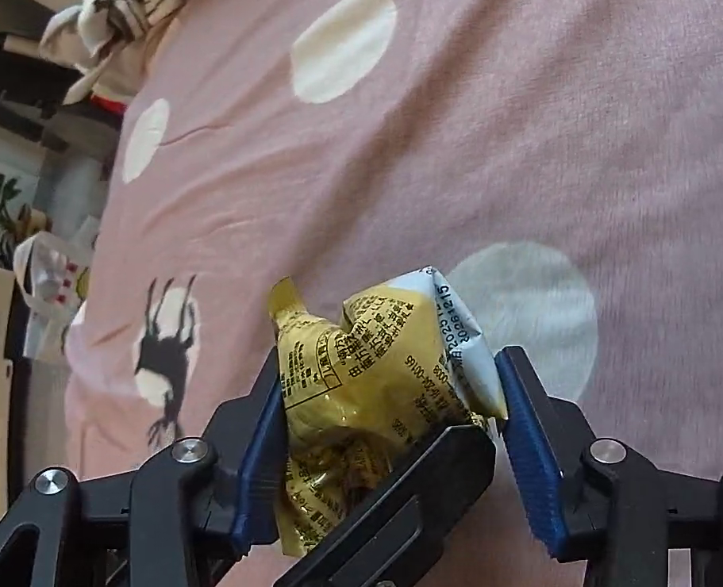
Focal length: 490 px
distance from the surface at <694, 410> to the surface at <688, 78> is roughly 11.3 cm
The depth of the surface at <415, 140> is 20.1 cm.
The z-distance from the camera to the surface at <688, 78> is 13.2 cm.
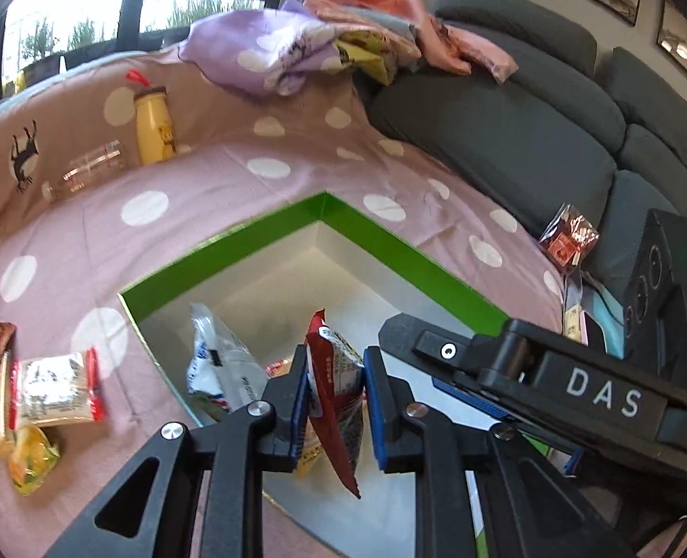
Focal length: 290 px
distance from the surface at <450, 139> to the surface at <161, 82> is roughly 66.0 cm
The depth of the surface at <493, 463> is 5.9 cm.
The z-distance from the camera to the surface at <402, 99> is 67.4 cm.
